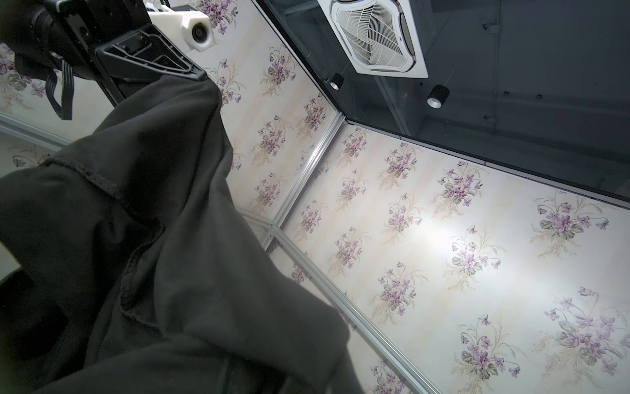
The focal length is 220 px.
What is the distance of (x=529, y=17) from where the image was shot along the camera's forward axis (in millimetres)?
1495

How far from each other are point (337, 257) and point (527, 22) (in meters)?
2.063

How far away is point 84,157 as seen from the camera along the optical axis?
124mm

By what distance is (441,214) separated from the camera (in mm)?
688

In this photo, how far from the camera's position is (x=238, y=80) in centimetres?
69.4

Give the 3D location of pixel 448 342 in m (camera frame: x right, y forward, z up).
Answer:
(0.333, 0.567, -0.355)

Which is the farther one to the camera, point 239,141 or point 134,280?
point 239,141

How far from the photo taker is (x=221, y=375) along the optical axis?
8.1 centimetres

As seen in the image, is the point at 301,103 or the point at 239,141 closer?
the point at 239,141

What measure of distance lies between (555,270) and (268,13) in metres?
0.984

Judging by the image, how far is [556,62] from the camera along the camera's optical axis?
177.2 cm

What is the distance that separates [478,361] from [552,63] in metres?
2.423

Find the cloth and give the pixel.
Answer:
(153, 239)

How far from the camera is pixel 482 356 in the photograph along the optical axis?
524mm

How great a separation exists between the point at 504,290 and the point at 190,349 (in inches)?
27.59

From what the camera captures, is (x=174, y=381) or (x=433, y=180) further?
(x=433, y=180)

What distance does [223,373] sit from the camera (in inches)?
3.24

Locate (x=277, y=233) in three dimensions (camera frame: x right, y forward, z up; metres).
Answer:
(-0.174, 0.936, -0.153)
